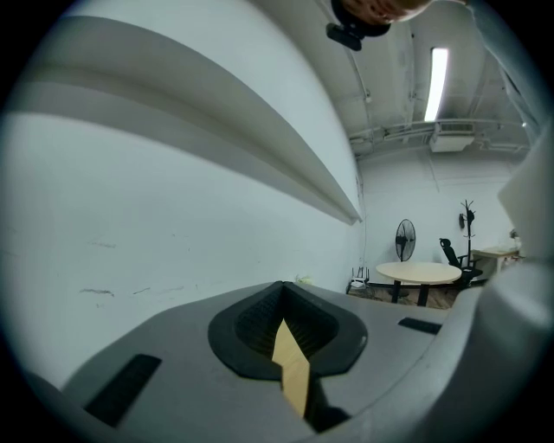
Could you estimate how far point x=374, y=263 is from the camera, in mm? approximately 2356 millimetres
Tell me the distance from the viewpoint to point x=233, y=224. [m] approximately 0.393 metres
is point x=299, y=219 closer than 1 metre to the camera yes
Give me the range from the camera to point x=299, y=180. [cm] approximately 73.7 centimetres
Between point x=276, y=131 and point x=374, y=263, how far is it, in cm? approximately 309.6 centimetres
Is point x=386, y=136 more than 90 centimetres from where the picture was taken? yes
